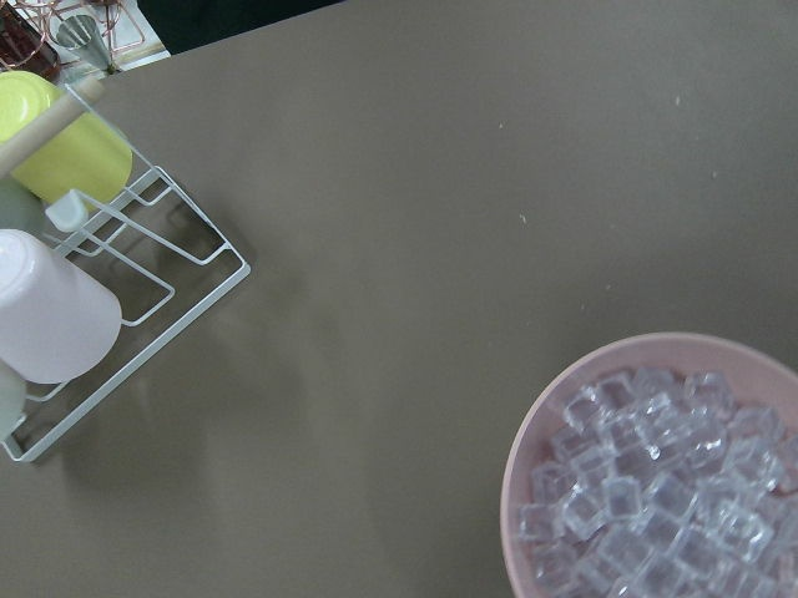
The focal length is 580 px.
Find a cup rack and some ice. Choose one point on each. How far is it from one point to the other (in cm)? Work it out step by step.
Cup rack: at (178, 267), depth ≈ 48.7 cm
Ice: at (621, 491), depth ≈ 34.5 cm
Gap in the image plane ≈ 34.7 cm
Depth gap = 48.7 − 34.5 = 14.2 cm
Straight-line distance = √(gap in the image plane² + depth gap²) = √(34.7² + 14.2²) = 37.5 cm
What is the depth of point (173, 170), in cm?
51.5
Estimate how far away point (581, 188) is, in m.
0.47
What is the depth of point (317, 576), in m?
0.41
